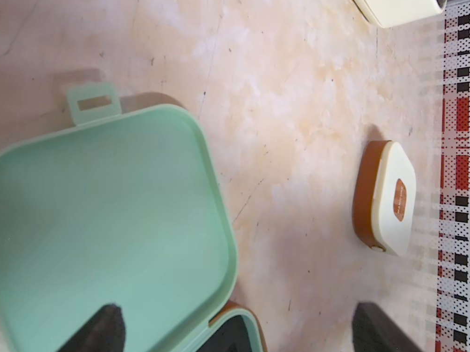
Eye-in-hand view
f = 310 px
> Ignoring left-right and up-down, how far ahead of the fingers along the gripper's pointing direction is the lid near 97,220? [centimetres] No need to be exact.
4 centimeters
> Must the end effector translate rightward to align with the lid near 97,220? (yes/no)
no
